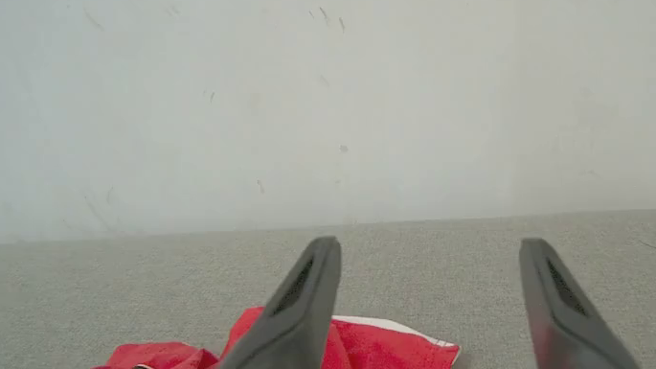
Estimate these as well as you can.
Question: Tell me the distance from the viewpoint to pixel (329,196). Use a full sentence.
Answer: The distance from the camera to pixel (329,196) is 66.4cm.

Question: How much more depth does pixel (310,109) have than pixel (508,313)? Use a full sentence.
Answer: Along the optical axis, pixel (310,109) is offset behind pixel (508,313) by 28.4cm.

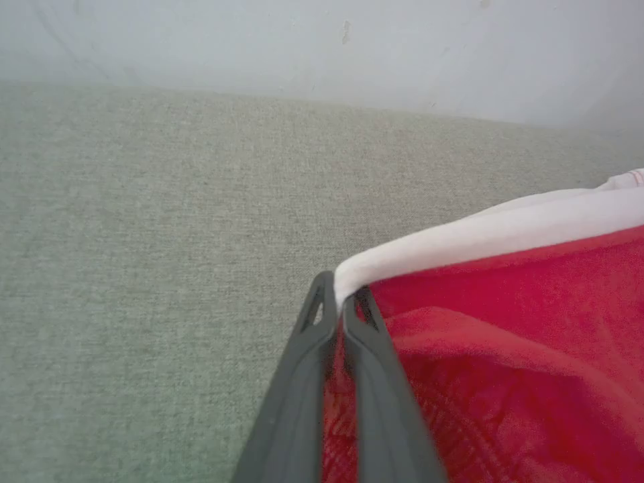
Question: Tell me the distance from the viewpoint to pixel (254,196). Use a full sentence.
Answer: The distance from the camera to pixel (254,196) is 17.3cm.

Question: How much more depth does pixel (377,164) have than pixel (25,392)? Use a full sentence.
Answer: Along the optical axis, pixel (377,164) is offset behind pixel (25,392) by 9.5cm.

